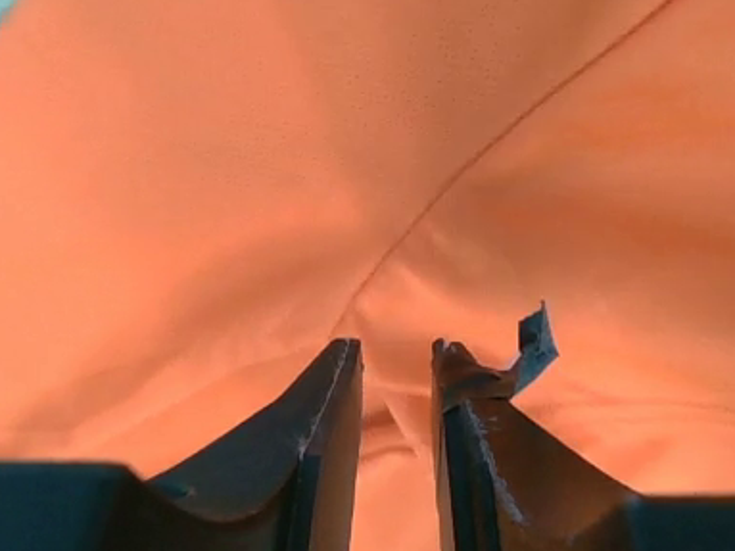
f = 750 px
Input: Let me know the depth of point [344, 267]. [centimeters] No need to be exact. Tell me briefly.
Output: It's 21 cm away.
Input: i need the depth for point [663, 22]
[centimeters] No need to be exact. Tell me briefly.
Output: The camera is 15 cm from point [663, 22].
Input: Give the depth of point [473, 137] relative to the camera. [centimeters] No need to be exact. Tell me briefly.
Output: 17 cm.
